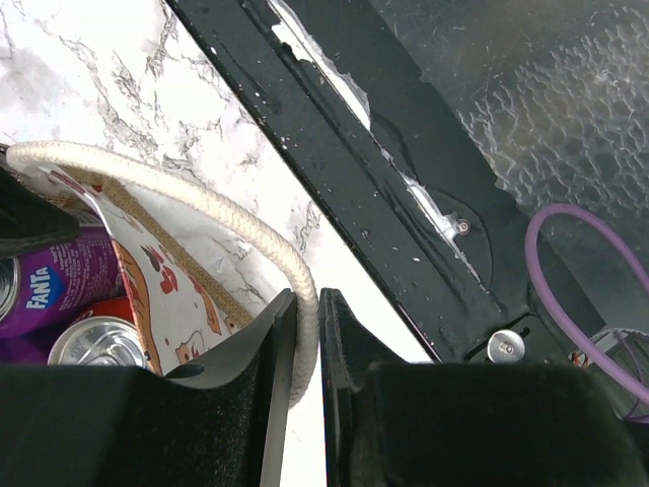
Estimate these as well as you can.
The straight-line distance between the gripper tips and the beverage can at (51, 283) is five inches.
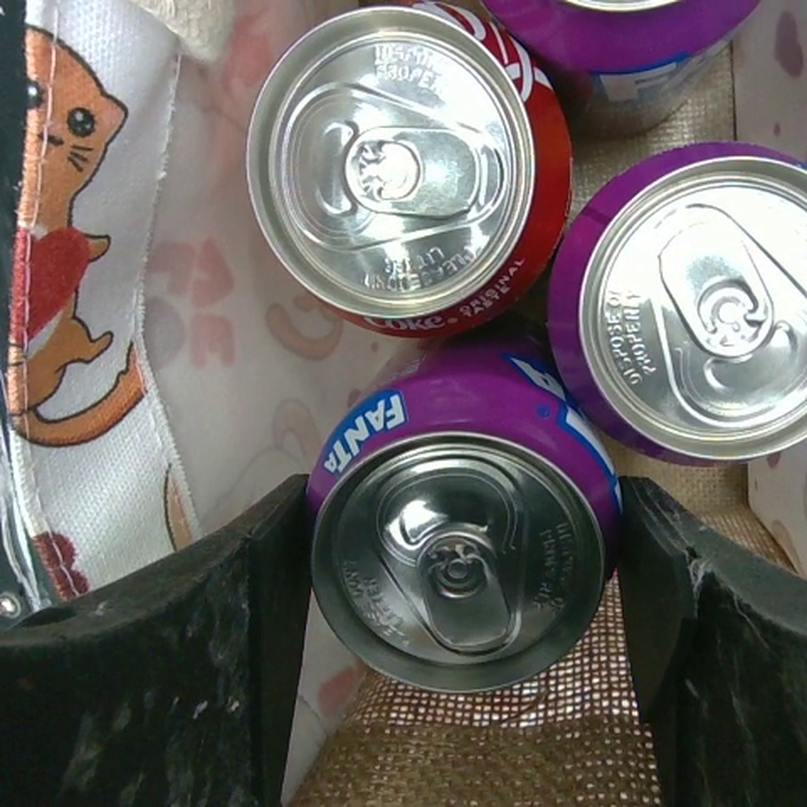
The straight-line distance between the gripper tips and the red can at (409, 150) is three inches.
